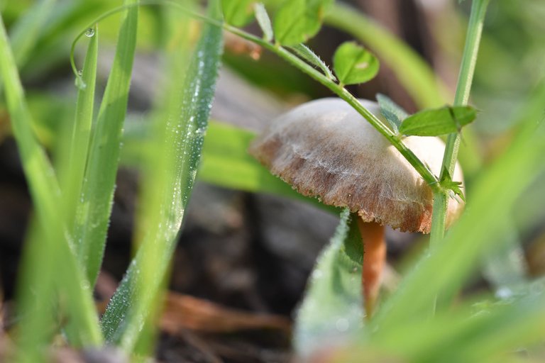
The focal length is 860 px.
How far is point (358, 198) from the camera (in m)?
0.116
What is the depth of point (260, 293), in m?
0.192
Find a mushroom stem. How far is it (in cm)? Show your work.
Position in the image: (372, 261)
Edges: (369, 318), (372, 222)
Span in pixels = √((372 - 369)² + (318 - 222)²) = 96 px
True span ≈ 1.6 cm
Distance from the camera = focal length × true span / span in pixels = 860 × 1.6 / 96 = 14.3 cm
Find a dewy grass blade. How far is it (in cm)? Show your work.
Position in the image: (80, 135)
Edges: (82, 264), (95, 26)
Span in pixels = √((95 - 82)² + (264 - 26)²) = 238 px
True span ≈ 3.1 cm
Distance from the camera = focal length × true span / span in pixels = 860 × 3.1 / 238 = 11.2 cm
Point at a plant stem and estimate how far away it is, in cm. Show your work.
Position in the image: (349, 99)
Edges: (226, 25), (438, 184)
Span in pixels = √((438 - 226)² + (184 - 25)²) = 265 px
True span ≈ 3.5 cm
Distance from the camera = focal length × true span / span in pixels = 860 × 3.5 / 265 = 11.4 cm
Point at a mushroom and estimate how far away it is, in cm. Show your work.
Position in the image: (355, 173)
Edges: (281, 115), (428, 230)
Span in pixels = √((428 - 281)² + (230 - 115)²) = 187 px
True span ≈ 2.6 cm
Distance from the camera = focal length × true span / span in pixels = 860 × 2.6 / 187 = 12.0 cm
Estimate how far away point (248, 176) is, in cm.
16.5
